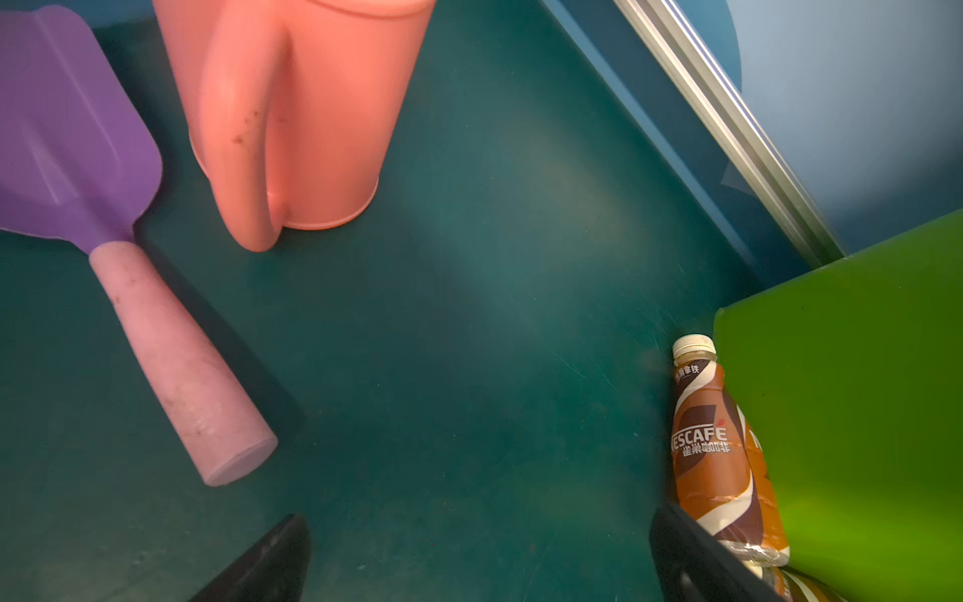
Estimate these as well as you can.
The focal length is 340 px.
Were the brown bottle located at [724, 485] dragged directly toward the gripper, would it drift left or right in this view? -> left
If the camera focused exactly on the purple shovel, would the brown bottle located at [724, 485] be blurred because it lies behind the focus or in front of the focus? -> behind the focus
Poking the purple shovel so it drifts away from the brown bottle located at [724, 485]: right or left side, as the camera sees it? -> right
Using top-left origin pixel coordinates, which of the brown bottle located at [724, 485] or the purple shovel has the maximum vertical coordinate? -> the brown bottle
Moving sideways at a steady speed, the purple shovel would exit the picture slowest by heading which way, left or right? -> right
